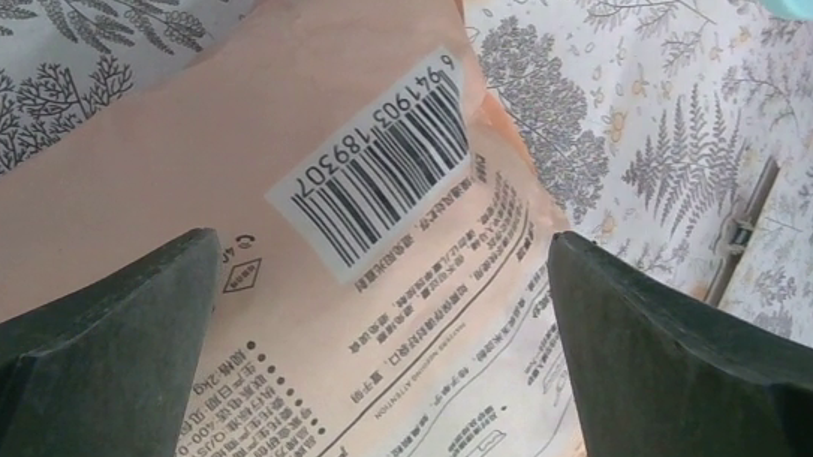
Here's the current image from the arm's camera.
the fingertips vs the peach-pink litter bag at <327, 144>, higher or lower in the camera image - Lower.
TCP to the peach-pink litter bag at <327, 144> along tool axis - 1.3 in.
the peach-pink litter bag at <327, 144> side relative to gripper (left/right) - Left.
